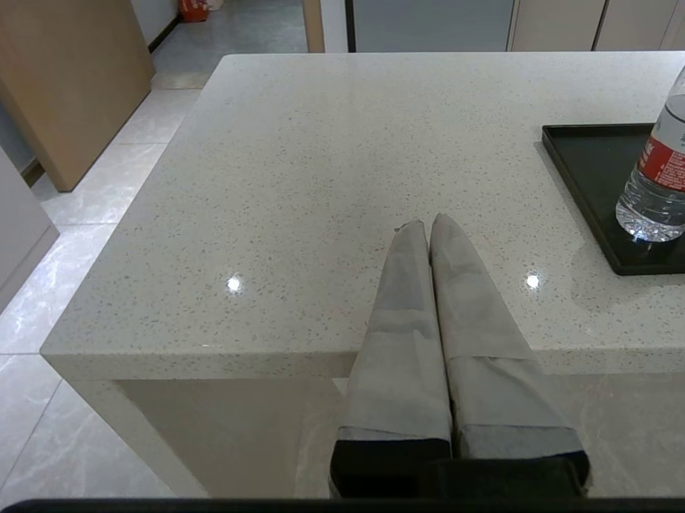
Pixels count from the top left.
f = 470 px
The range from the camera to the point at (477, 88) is 668 mm.
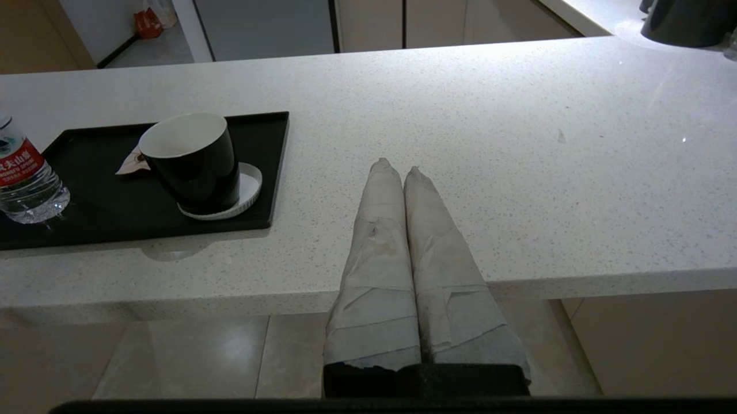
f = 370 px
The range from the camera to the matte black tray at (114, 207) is 462 mm.
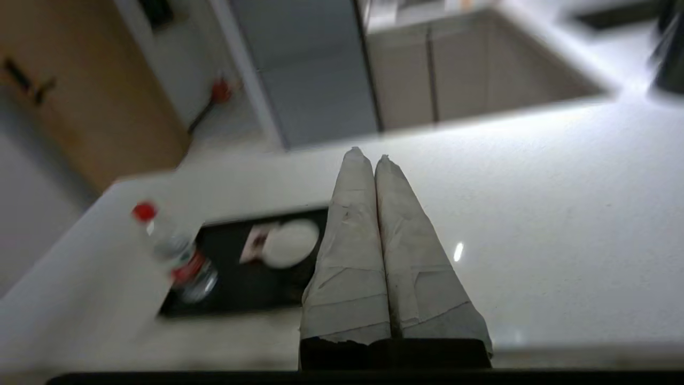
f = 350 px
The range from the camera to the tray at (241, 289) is 640 mm.
